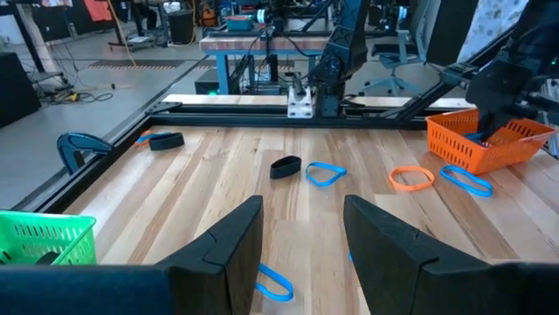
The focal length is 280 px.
How far would the fingers have to move in a straight line to touch the green basket located at (36, 234) in inches? Digits only.
12.5
Could you work out how far sideways the hand needs to shift to line up with the orange basket located at (460, 154) in inches? Digits only. Count left as positive.
-10.1
What is the remaining forward travel for the fingers to reach the orange basket located at (460, 154) in inches? Digits only.
11.8
